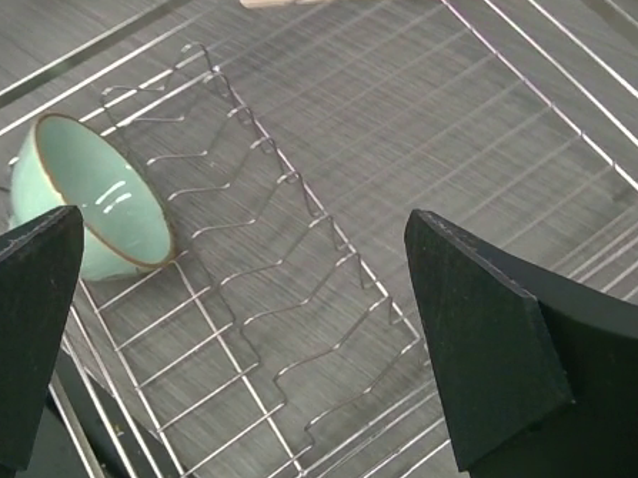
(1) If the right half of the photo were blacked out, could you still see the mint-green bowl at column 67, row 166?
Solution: yes
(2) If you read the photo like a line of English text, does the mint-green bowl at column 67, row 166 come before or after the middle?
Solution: before
